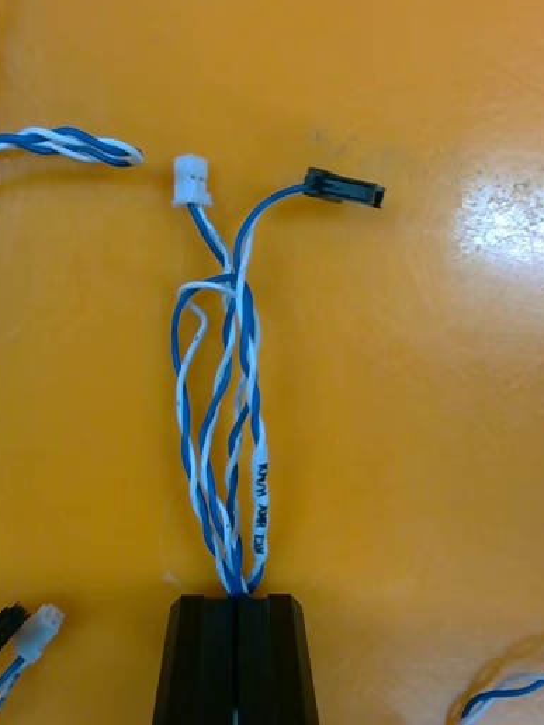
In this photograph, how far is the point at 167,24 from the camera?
3.56 inches

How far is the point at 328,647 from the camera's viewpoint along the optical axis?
0.11 m

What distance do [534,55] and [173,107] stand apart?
0.214 ft

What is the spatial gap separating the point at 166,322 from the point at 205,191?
0.02 m

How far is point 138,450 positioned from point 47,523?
0.02 meters

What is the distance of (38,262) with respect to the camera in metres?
0.09

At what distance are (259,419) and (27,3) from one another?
0.265 ft

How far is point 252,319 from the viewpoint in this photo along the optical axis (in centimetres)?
9.8

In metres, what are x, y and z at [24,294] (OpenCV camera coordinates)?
(-0.043, -0.012, 0.093)

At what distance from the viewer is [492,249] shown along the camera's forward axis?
0.10 meters

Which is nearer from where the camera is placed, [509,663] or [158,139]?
[158,139]

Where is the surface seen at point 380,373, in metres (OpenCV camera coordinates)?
(0.020, 0.002, 0.103)

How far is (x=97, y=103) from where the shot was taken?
0.297ft

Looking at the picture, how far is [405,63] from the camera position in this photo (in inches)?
3.80

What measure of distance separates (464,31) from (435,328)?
0.05 m

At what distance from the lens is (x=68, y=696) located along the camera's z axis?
0.337 ft

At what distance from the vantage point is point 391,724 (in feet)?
0.37

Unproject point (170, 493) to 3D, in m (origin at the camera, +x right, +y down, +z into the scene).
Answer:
(-0.018, 0.024, 0.100)

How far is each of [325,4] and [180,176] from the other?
0.04 meters

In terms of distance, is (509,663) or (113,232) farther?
(509,663)
